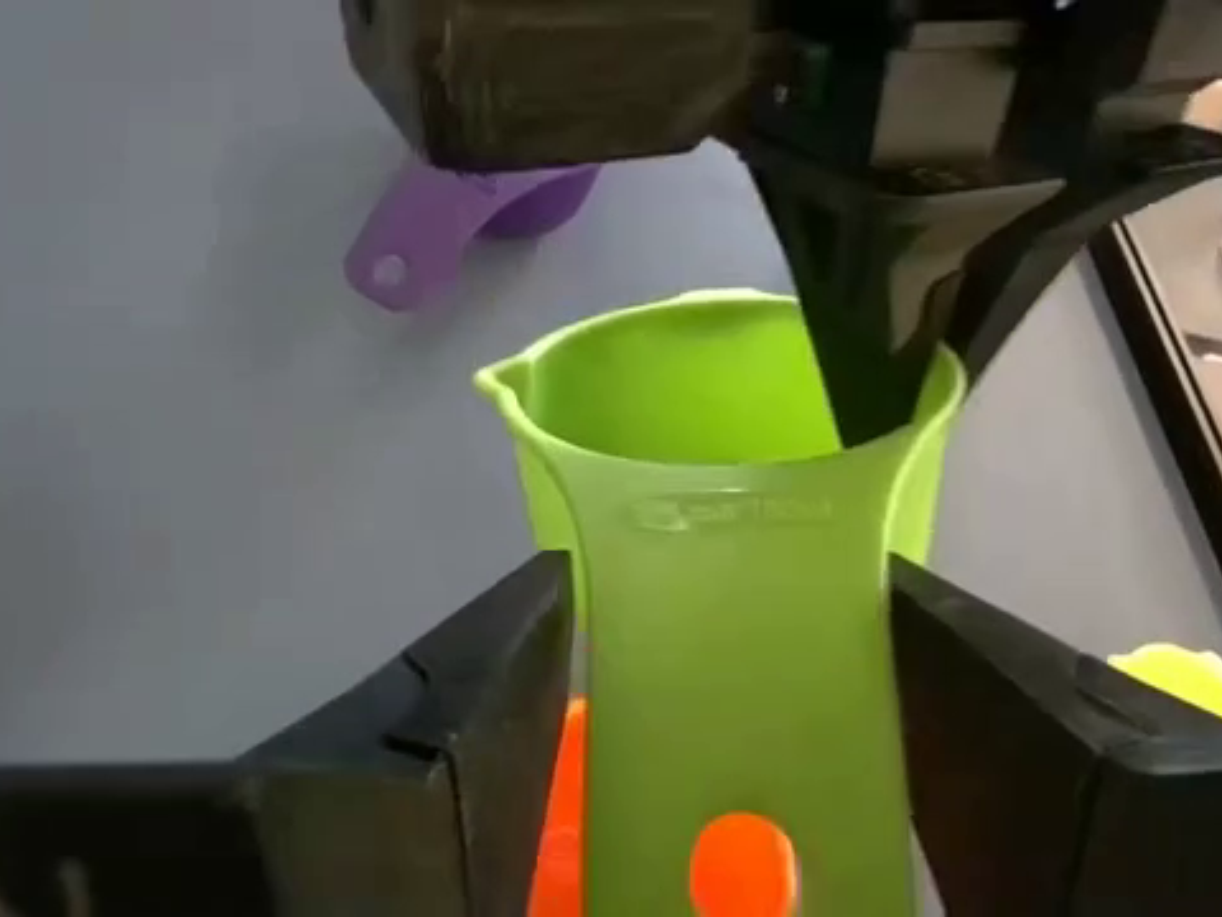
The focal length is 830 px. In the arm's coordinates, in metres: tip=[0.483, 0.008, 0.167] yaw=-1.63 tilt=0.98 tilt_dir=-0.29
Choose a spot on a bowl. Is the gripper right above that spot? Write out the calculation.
Bowl: at (737, 587)
Going straight down, the gripper lands at: (733, 598)
Offset right in the image ≈ -0.004 m
Offset up in the image ≈ -0.003 m
Image right, in the arm's axes = (cos(yaw), sin(yaw)) = (cos(-1.63), sin(-1.63)) = (-0.059, -0.998)
Image up, in the arm's axes = (-sin(yaw), cos(yaw)) = (0.998, -0.059)
Move = offset right * image right + offset up * image up = -0.004 * (-0.059, -0.998) + (-0.003) * (0.998, -0.059) = (-0.003, 0.004) m
Goal = tip + move = (0.483, 0.008) + (-0.003, 0.004) = (0.480, 0.012) m
Distance to move = sqrt((-0.003)^2 + 0.004^2) = 0.005 m
Lined up (within 0.02 m)? 0.005 < 0.02, so yes
